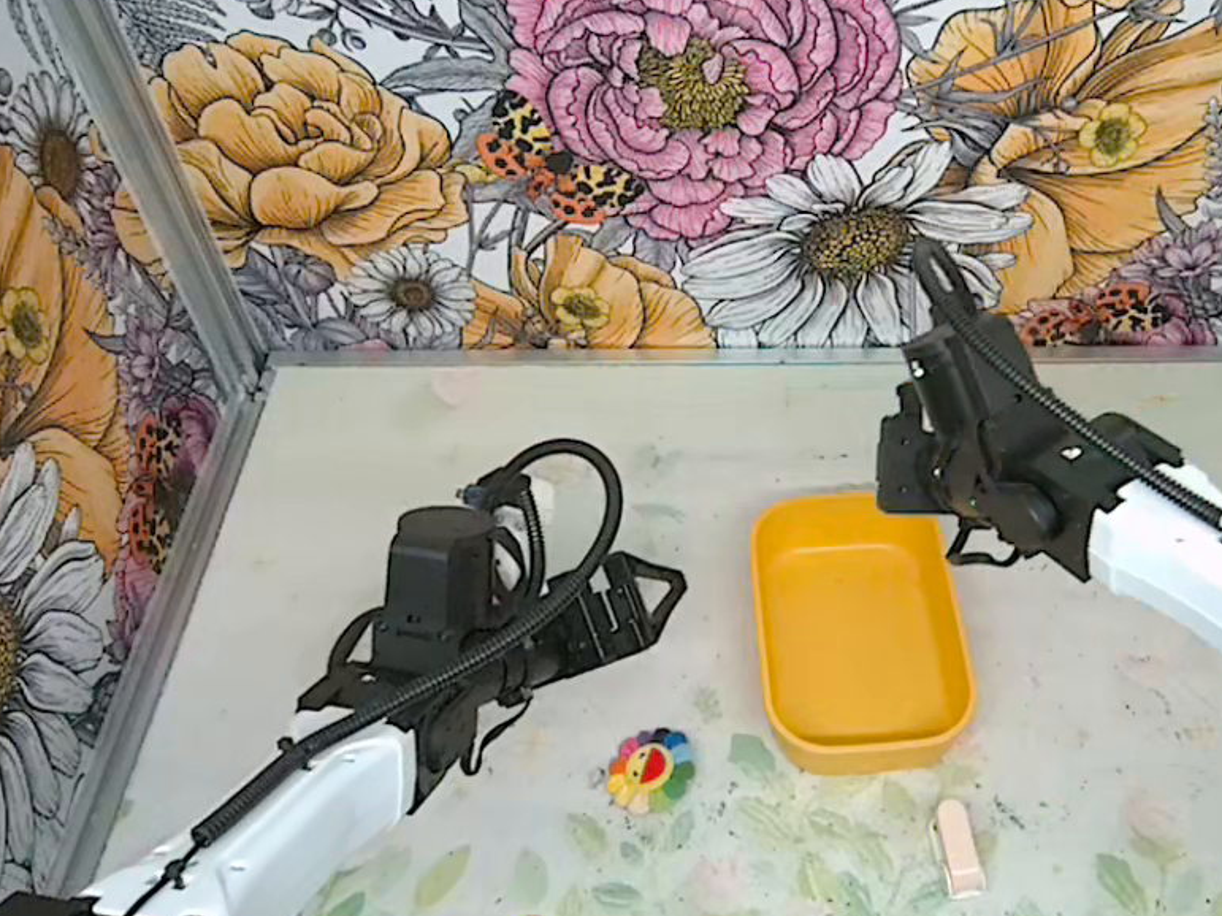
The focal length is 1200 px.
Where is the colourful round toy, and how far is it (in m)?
(650, 772), 0.929 m
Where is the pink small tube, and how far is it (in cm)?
(958, 847), 88.1 cm
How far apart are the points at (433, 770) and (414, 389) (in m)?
0.651
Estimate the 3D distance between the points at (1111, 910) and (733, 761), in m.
0.302
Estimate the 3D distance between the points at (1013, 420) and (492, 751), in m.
0.389
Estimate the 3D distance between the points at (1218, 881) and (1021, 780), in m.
0.158
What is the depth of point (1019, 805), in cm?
92.9
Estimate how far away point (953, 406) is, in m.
0.689
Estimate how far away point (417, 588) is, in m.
0.681
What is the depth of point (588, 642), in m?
0.775
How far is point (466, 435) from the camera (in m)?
1.175
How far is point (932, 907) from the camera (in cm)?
88.4
